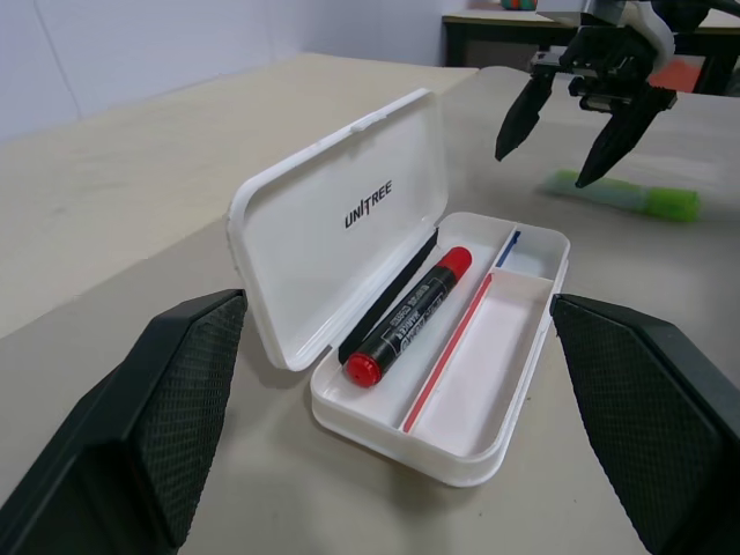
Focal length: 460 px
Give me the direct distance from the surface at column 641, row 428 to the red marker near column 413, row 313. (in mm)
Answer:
161
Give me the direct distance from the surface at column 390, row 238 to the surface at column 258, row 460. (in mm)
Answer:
137
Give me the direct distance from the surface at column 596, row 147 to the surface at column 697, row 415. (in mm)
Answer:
285
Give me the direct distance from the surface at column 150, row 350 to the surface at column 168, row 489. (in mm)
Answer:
20
